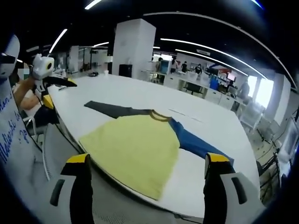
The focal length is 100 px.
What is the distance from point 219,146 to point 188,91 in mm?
3282

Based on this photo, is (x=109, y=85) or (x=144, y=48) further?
(x=144, y=48)

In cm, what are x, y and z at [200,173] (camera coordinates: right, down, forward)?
(19.7, 23.0, 27.9)

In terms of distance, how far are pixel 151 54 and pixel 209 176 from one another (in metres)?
3.917

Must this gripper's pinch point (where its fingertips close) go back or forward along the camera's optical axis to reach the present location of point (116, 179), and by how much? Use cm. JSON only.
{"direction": "forward", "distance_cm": 11.2}

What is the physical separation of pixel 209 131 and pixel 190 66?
6.718m

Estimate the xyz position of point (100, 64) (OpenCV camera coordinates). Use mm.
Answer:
(-3278, -3348, 5753)

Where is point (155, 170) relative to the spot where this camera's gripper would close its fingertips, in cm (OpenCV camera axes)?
(1.4, 13.9, 16.2)

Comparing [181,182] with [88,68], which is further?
[88,68]

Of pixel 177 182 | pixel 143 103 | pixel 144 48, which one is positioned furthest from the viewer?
pixel 144 48

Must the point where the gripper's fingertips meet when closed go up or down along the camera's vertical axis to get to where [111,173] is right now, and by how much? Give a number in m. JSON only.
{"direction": "down", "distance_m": 0.137}

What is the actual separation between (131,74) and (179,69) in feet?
14.984

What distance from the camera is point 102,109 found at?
1.897ft

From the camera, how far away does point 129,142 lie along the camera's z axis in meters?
0.388

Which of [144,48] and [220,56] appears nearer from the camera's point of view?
[144,48]

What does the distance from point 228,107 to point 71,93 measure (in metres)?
3.009

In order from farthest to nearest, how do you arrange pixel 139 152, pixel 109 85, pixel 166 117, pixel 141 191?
1. pixel 109 85
2. pixel 166 117
3. pixel 139 152
4. pixel 141 191

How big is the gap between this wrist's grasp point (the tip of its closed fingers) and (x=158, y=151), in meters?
0.258

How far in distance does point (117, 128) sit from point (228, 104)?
2.587m

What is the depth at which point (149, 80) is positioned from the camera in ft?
12.117

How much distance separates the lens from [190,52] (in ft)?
17.449

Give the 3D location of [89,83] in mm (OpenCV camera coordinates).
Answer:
(-743, -371, 1078)

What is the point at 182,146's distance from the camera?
1.301 ft

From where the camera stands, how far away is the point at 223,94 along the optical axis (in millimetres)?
1855

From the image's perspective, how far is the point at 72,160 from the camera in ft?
0.229

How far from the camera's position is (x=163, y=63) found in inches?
95.34

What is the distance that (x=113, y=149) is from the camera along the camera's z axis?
33.8cm
